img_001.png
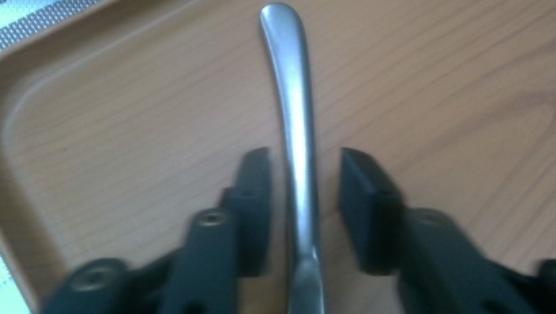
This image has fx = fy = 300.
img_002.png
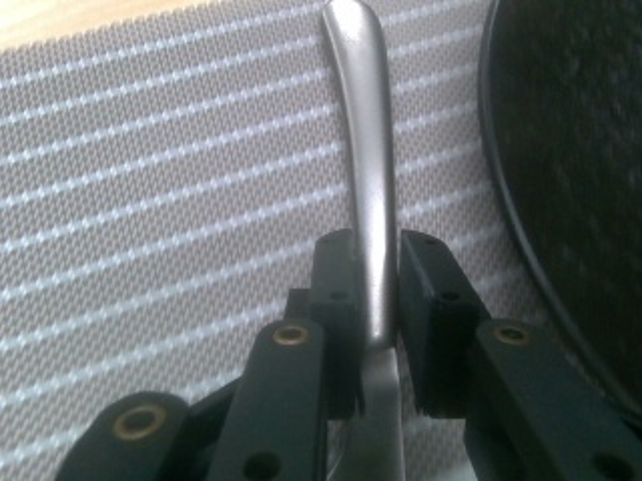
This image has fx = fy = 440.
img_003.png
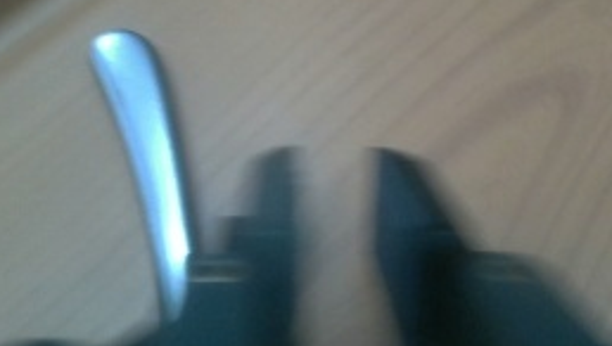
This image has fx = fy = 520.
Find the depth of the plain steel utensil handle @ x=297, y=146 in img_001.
Approximately 9.7 centimetres.
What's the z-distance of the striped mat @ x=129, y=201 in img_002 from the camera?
Somewhere near 12.0 centimetres.
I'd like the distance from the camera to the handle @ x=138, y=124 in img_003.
The depth is 14.0 centimetres.
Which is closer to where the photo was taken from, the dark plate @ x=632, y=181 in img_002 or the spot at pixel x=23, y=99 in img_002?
Going with the dark plate @ x=632, y=181 in img_002.
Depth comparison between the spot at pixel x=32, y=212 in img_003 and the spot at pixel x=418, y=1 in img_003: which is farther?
The spot at pixel x=418, y=1 in img_003, I'd say.
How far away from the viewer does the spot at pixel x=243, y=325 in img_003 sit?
The camera is 6.4 centimetres from the spot at pixel x=243, y=325 in img_003.
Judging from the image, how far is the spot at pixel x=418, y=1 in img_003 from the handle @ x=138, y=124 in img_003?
Straight line: 9.7 centimetres.
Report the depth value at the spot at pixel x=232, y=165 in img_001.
11.5 centimetres, roughly.
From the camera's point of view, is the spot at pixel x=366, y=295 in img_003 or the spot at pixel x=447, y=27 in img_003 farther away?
The spot at pixel x=447, y=27 in img_003, by depth.
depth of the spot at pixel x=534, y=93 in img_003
It's about 15.8 centimetres away.
